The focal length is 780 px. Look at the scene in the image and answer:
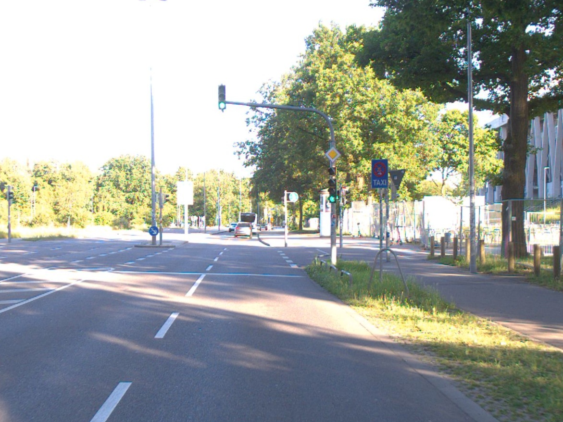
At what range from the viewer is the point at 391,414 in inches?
253

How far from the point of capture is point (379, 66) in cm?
2945

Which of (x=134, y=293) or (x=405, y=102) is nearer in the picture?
(x=134, y=293)

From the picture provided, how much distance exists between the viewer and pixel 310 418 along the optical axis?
6.22 metres

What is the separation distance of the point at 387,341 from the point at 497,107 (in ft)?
60.2

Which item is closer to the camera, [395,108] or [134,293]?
[134,293]

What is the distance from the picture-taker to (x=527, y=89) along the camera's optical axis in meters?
26.0

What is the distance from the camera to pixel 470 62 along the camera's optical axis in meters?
27.5

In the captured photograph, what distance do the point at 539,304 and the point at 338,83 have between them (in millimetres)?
59725

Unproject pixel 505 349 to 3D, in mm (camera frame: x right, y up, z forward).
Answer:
(2698, -1594, 9456)

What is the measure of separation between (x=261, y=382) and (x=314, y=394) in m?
0.77

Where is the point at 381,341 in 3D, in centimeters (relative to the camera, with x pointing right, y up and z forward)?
(135, -166, 1046)

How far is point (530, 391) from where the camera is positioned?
728cm

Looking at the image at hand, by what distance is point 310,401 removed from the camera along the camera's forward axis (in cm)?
685

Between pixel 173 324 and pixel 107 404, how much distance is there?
529 centimetres

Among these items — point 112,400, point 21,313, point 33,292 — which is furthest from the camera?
point 33,292

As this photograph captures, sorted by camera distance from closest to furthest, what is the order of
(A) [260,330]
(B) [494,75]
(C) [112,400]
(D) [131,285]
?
(C) [112,400]
(A) [260,330]
(D) [131,285]
(B) [494,75]

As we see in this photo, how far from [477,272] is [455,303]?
27.4 ft

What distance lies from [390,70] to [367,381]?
83.4ft

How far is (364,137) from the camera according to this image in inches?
3096

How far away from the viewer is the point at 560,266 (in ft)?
65.6

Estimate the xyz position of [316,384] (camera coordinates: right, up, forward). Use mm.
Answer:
(345, -1627, 7637)

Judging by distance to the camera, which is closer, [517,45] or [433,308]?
[433,308]
